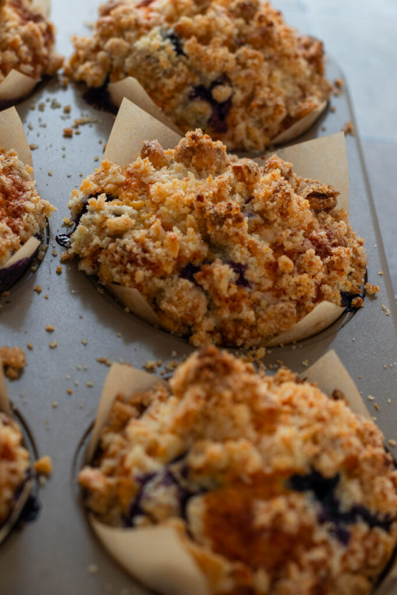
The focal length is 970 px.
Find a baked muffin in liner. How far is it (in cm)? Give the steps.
Pixel: (220, 235)
Opposite edges: (73, 197), (364, 271)
Apparent span = √((364 - 73)² + (271 - 197)²) = 300 px
Real span ≈ 8.2 cm
Distance from the camera = focal length × real span / apparent span = 970 × 8.2 / 300 = 26.5 cm
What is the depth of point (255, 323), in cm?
26.0
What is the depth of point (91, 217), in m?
0.266
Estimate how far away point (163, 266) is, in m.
0.255
